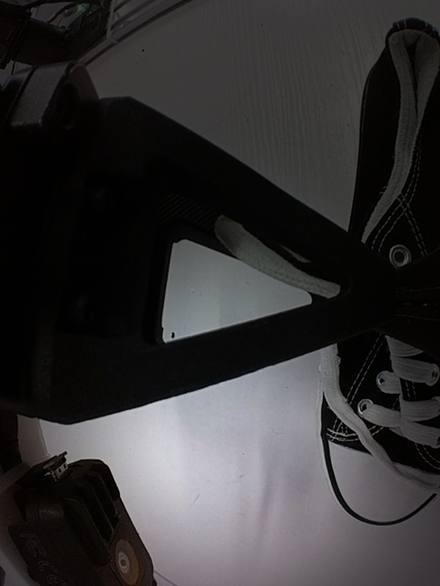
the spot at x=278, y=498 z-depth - 20.7 cm.
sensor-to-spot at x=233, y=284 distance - 20.7 cm.
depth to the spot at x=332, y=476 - 14.4 cm.
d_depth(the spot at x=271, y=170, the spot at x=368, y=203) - 6.0 cm.
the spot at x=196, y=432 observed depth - 24.6 cm.
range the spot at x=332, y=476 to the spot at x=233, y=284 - 13.5 cm.
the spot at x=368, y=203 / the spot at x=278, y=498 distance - 21.6 cm.
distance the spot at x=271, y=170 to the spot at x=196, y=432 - 20.9 cm.
